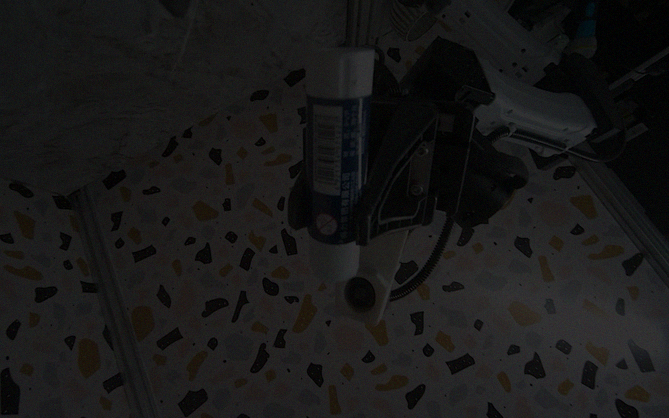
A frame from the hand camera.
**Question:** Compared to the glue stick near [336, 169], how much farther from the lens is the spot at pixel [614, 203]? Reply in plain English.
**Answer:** About 60.1 centimeters.

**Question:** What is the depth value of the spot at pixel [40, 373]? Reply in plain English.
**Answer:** Roughly 48.3 centimeters from the viewpoint.

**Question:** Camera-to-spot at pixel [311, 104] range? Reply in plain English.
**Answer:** Depth: 11.6 centimeters.

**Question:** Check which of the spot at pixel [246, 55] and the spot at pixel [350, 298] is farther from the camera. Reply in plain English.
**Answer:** It would be the spot at pixel [246, 55].

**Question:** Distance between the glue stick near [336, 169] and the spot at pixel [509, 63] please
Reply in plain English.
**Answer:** Close to 43.7 centimeters.

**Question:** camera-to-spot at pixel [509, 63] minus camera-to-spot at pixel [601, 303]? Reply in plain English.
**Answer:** That's about -26.2 centimeters.

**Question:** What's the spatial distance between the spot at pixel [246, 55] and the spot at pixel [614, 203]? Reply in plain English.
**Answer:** Straight line: 80.6 centimeters.

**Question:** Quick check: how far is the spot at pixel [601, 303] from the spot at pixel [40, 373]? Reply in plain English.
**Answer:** ~101.6 centimeters

